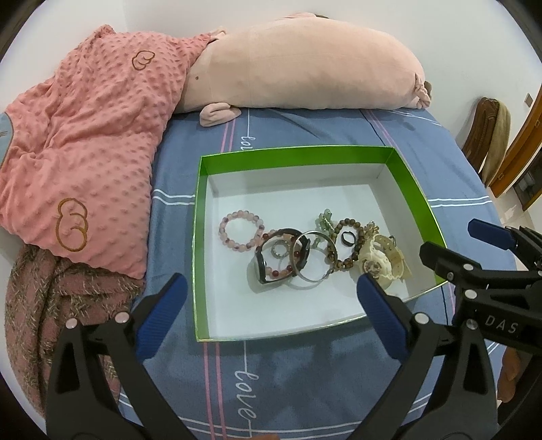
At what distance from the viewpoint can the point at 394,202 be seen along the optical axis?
0.914 ft

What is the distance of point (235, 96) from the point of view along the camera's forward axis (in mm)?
370

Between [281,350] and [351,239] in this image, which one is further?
[351,239]

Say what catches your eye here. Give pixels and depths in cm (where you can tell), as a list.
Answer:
- dark band (261, 269)
- long pink plush pillow (305, 68): 33.2 cm
- brown bead bracelet (348, 263)
- green-walled box (410, 182): 23.8 cm
- pink bead bracelet (240, 230)
- pink dotted blanket (84, 152)

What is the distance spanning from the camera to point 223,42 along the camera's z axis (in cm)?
33.9

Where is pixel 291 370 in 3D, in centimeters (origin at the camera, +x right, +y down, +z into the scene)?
(2.3, 17.1, 18.4)

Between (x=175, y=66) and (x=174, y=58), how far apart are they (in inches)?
0.98

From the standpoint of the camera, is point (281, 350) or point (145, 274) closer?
point (281, 350)

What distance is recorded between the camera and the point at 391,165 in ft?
0.900

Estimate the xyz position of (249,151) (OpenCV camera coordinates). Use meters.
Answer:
(-0.027, -0.078, 0.246)

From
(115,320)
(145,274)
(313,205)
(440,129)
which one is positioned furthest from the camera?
(440,129)

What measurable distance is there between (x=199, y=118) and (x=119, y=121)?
0.196m

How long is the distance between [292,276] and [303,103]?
350mm

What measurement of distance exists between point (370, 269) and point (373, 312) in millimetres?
153

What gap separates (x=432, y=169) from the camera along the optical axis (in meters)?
0.348

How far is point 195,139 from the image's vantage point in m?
0.371

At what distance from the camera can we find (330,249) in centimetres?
25.1

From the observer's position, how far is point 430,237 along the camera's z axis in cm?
20.7
